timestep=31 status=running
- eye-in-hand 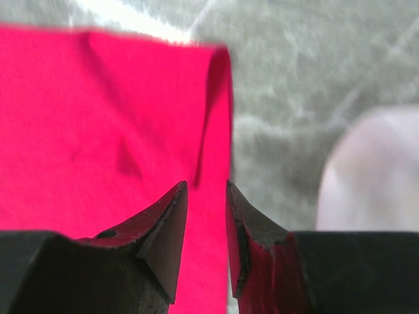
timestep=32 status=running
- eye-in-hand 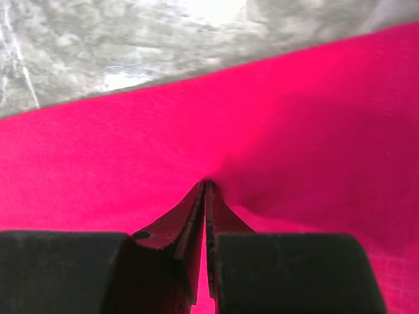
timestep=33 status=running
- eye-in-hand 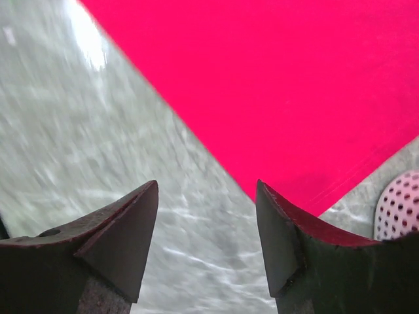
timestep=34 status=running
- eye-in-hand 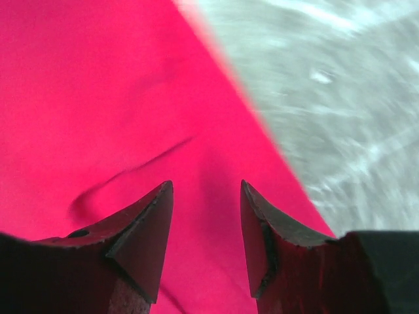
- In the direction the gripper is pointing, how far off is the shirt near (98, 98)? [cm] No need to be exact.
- 7 cm
